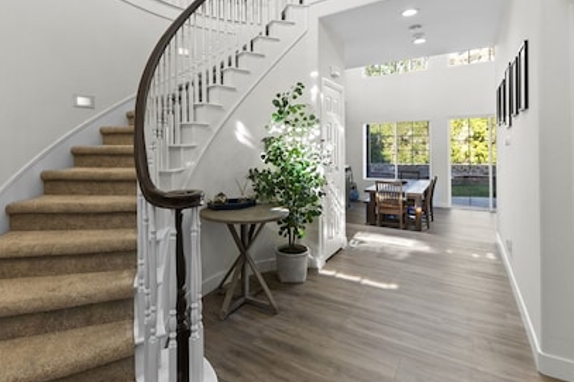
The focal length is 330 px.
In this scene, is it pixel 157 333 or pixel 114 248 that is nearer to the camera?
pixel 157 333

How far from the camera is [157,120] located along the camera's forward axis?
91.7 inches

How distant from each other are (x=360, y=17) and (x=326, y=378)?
3.31 metres

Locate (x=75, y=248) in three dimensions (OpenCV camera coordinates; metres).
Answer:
(-1.24, 0.33, 1.81)

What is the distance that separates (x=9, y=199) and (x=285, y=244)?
2.56 meters

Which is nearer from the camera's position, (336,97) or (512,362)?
(512,362)

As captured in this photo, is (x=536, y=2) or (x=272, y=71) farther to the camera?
(x=272, y=71)

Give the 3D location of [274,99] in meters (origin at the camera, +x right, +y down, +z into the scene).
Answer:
(-0.17, -1.01, 3.42)

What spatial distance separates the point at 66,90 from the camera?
262 centimetres

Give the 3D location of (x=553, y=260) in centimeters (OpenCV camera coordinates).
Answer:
(153, 37, 222)

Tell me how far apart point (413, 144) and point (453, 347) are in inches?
264

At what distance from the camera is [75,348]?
4.85ft

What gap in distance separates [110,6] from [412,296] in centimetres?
407

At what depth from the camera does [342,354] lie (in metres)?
2.31

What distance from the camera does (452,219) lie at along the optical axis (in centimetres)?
666

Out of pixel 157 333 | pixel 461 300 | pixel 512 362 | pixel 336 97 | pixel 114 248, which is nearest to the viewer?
pixel 157 333

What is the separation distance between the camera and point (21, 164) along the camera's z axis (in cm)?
220

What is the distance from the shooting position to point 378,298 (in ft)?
10.3

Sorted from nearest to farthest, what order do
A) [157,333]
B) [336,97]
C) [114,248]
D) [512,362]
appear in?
[157,333] < [114,248] < [512,362] < [336,97]

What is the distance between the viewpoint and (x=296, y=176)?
10.3 ft

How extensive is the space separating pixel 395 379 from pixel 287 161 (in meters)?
1.81

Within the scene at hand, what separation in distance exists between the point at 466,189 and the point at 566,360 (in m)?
6.47

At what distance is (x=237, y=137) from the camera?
128 inches
